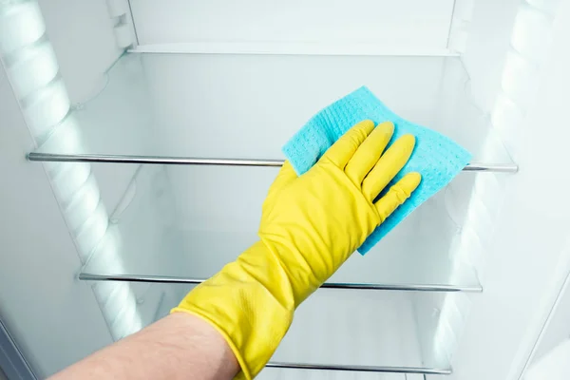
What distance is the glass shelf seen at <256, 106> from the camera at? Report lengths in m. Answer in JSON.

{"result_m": 0.861}

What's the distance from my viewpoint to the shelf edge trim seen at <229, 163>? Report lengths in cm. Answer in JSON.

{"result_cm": 64.0}

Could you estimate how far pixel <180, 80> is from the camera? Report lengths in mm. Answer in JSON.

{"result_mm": 877}

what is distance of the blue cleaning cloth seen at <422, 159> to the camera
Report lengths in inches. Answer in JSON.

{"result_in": 25.2}

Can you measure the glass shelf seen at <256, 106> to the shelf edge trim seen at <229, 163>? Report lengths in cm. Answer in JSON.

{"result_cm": 23.5}

